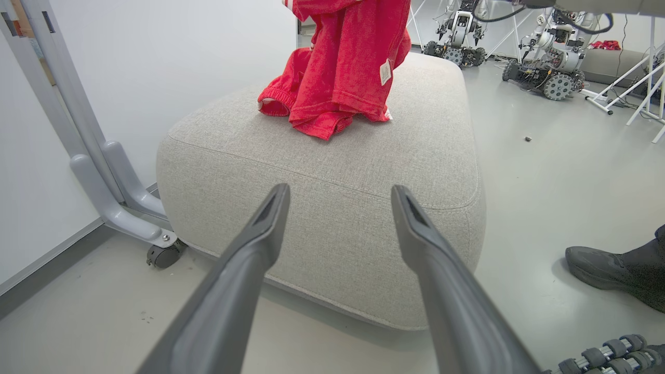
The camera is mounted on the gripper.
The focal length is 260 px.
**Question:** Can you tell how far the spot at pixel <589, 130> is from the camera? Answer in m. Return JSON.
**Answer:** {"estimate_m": 1.50}

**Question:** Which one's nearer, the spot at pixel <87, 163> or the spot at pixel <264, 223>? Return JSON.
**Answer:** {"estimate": "spot at pixel <264, 223>"}

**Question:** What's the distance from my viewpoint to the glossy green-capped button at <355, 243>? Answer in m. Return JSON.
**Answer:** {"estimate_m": null}

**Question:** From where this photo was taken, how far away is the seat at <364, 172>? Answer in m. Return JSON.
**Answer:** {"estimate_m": 0.34}

